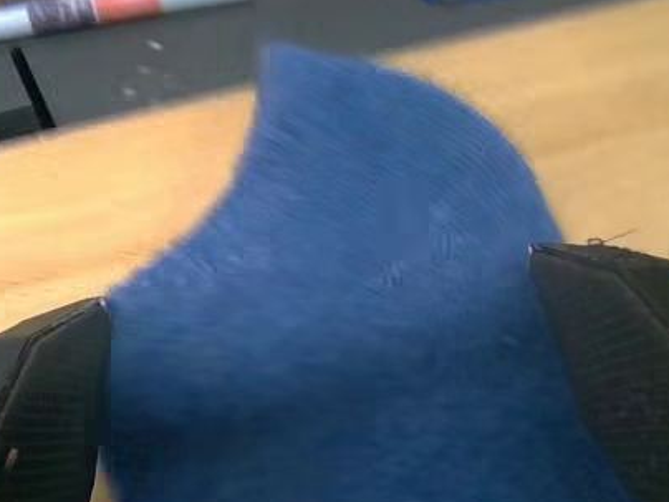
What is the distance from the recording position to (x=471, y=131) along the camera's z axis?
13.1 centimetres

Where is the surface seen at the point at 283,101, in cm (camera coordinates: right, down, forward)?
(-1.0, -2.9, 12.8)

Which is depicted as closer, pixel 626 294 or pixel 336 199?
pixel 626 294

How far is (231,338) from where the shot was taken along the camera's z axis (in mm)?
103

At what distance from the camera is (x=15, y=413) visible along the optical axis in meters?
0.067

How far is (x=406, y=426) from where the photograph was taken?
0.337 feet

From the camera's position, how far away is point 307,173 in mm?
121

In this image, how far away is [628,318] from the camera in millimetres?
81

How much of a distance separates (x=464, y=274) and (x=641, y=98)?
0.248ft

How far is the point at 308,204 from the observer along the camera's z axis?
118 mm

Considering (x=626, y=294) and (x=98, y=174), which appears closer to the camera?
(x=626, y=294)

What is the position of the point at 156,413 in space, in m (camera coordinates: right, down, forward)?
(-0.027, 0.025, 0.098)

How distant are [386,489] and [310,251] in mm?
41

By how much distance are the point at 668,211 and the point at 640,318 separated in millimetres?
73

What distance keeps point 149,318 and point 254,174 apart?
0.110ft

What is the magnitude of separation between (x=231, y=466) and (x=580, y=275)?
5.7 cm

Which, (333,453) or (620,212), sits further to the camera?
(620,212)

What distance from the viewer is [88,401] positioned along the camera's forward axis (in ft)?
0.297

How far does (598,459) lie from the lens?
10.1 centimetres

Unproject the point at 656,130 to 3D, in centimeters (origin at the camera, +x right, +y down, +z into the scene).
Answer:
(7.2, -2.7, 15.3)
